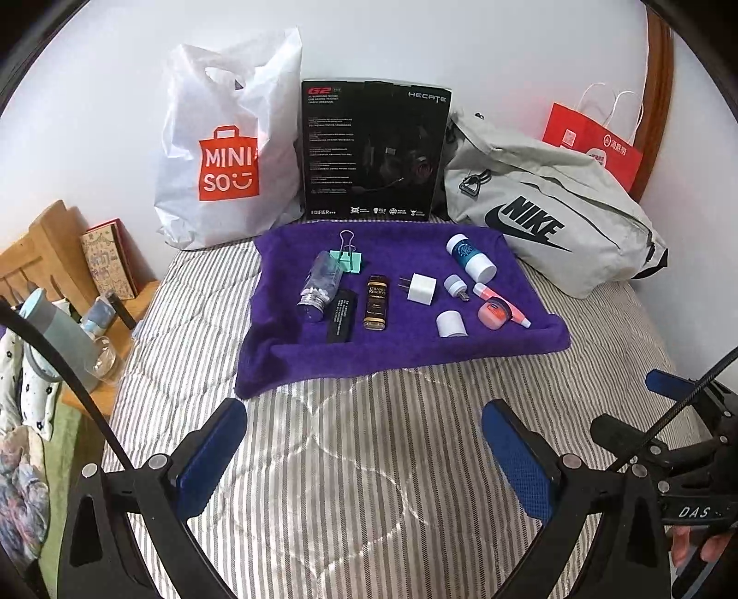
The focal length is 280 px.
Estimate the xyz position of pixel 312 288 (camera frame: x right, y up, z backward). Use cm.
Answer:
(-5.6, 3.4, -30.4)

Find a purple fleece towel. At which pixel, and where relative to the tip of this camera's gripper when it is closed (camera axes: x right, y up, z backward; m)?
(322,359), offset (-0.039, -0.001, -0.128)

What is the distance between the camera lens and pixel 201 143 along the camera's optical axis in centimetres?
27.0

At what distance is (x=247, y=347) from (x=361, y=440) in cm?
13.0

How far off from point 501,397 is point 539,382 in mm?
59

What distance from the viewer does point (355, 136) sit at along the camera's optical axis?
1.131 feet

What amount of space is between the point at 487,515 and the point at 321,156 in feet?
1.583

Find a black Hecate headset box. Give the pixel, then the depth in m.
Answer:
(374, 152), 0.366 m

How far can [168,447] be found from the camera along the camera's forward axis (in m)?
0.212

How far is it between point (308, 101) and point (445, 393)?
404 millimetres

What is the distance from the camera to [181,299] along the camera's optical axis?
33.3 cm

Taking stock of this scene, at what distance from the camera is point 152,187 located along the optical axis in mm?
431

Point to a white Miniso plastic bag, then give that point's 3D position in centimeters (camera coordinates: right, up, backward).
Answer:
[222,152], at (-18.0, 21.2, -27.8)

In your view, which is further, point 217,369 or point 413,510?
point 217,369

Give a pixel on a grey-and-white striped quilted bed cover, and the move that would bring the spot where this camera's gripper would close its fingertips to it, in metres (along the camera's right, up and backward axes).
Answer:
(350, 460), offset (-0.012, -0.088, -0.094)

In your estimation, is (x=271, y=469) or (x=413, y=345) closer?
(x=271, y=469)

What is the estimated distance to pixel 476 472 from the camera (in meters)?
0.216

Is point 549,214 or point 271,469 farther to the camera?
point 549,214

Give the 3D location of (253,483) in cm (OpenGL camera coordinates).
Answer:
(-9.7, -14.2, -20.4)

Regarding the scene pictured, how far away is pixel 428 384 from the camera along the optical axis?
275mm

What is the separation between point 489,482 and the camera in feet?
0.684
